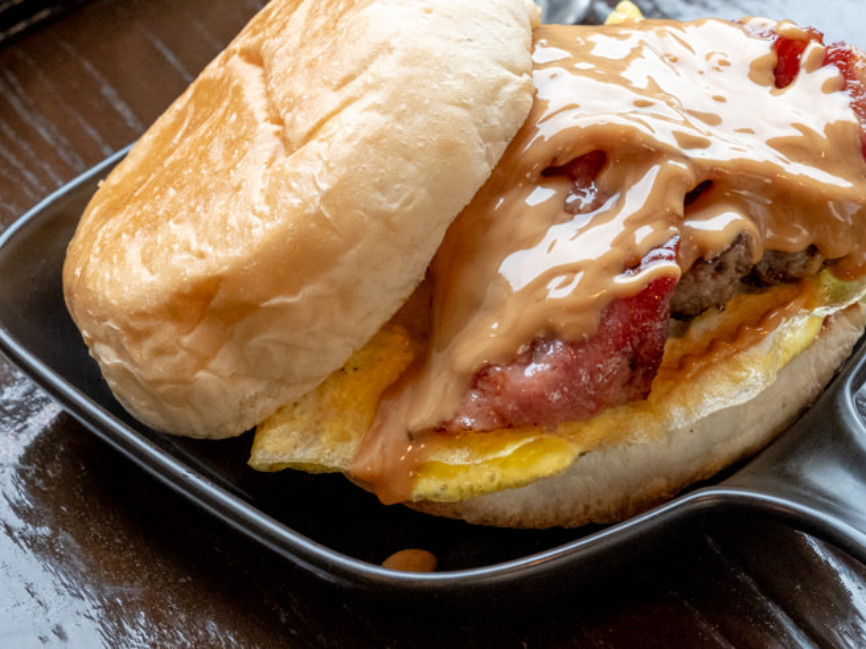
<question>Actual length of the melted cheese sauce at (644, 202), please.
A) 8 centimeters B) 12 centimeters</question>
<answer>B) 12 centimeters</answer>
